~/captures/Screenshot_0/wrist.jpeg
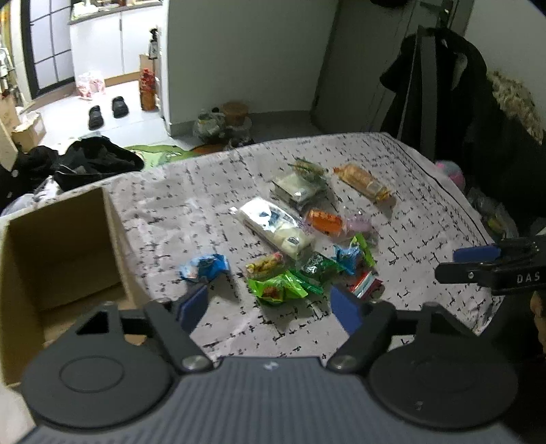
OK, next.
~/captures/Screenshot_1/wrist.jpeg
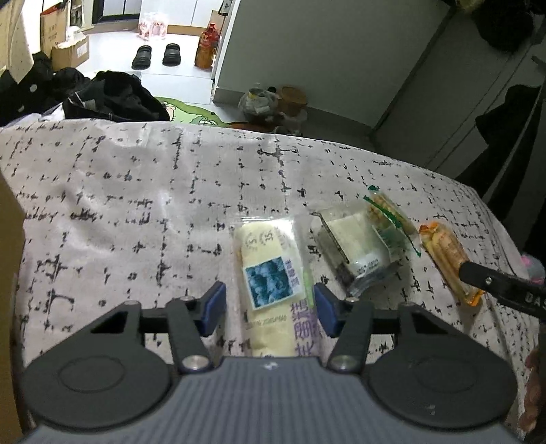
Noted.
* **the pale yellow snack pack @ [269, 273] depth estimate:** 15.8 cm
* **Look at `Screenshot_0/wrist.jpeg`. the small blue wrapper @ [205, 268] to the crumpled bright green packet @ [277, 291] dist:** 8.6 cm
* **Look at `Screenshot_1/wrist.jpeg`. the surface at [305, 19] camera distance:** 80.2 cm
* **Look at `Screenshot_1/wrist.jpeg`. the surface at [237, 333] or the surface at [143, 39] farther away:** The surface at [143, 39]
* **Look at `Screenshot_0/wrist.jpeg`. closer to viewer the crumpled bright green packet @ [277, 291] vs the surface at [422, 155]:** The crumpled bright green packet @ [277, 291]
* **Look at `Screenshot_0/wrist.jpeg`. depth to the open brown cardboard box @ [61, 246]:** 24.9 cm
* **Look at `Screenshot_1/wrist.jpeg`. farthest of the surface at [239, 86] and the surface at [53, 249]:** The surface at [239, 86]
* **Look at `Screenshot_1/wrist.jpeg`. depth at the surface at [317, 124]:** 121.5 cm
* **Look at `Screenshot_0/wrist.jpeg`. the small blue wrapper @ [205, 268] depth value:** 28.4 cm
